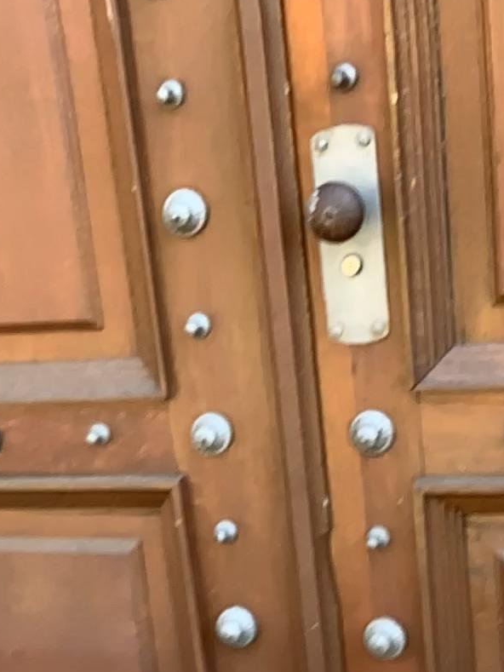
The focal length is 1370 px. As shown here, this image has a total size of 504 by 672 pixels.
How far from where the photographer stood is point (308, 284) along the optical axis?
181 cm

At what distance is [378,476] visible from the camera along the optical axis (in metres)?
1.82

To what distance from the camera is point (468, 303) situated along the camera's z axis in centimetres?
176

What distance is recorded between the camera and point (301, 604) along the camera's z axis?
189 centimetres

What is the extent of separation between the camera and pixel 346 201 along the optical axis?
178cm

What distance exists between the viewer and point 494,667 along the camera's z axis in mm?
1847

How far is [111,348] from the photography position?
196 centimetres

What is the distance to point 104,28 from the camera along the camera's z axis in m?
1.85

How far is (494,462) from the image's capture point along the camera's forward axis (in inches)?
69.9
